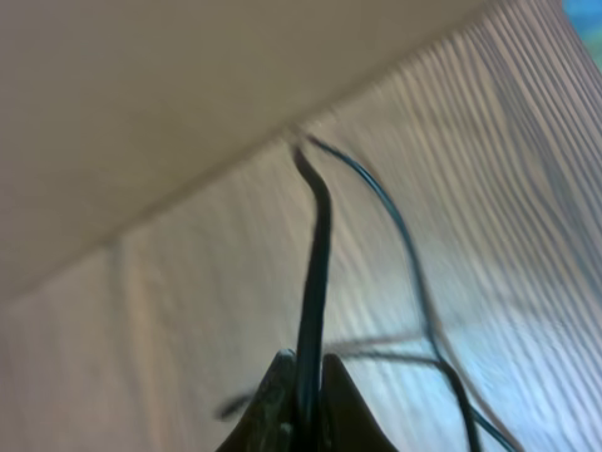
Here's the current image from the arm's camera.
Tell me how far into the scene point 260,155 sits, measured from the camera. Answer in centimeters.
It's about 33.9 cm away.
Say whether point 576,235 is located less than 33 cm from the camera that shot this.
Yes.
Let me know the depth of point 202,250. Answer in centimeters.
Approximately 36.4 cm.
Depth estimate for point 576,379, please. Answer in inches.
9.1 in.
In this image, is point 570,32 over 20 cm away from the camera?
Yes.
